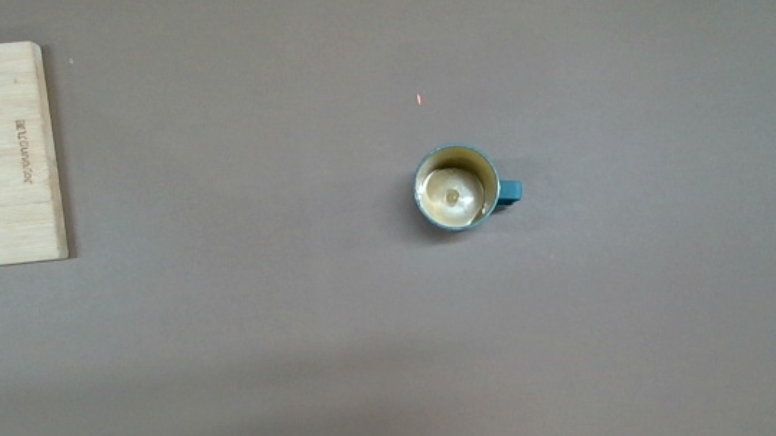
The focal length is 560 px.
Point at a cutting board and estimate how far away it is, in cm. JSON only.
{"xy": [19, 224], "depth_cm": 61.9}
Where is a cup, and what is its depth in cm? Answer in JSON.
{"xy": [458, 190], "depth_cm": 61.8}
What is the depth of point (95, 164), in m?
0.625
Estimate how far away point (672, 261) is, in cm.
62.4
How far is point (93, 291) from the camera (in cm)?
63.0
